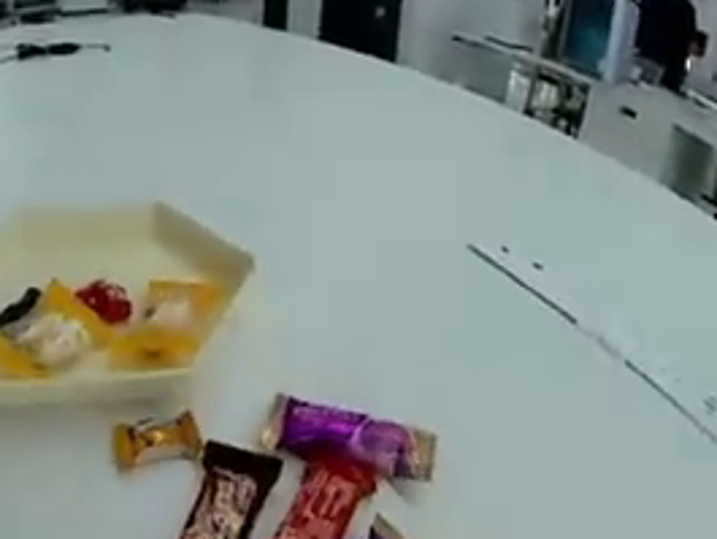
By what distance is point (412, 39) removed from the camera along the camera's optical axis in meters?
2.86

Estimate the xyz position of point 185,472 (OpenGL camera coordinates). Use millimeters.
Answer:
(-80, -96, -250)

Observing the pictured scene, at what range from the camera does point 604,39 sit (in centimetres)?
210.9

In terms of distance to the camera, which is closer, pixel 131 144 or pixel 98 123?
pixel 131 144

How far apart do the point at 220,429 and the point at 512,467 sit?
16.2cm

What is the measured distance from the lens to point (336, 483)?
0.825ft

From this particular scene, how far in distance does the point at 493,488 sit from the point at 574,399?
113mm

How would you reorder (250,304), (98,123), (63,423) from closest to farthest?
(63,423), (250,304), (98,123)

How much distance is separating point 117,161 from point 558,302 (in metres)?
0.45

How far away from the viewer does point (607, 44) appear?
2.10 m

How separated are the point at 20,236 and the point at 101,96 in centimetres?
49.8

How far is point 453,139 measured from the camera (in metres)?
0.83

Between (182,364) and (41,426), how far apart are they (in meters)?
0.08

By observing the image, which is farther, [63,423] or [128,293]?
[128,293]

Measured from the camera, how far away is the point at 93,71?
0.92m

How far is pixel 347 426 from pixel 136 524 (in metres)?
0.11

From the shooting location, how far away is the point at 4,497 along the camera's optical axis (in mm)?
208

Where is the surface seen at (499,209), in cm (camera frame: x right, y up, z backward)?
(15.7, 6.6, -61.7)

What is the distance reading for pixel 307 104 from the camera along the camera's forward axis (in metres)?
0.86

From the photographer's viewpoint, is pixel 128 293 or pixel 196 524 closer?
pixel 196 524

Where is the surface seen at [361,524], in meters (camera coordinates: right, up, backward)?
(0.006, -0.116, -0.247)

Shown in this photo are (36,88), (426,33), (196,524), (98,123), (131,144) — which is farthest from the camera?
(426,33)

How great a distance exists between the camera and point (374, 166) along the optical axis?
65.8 centimetres
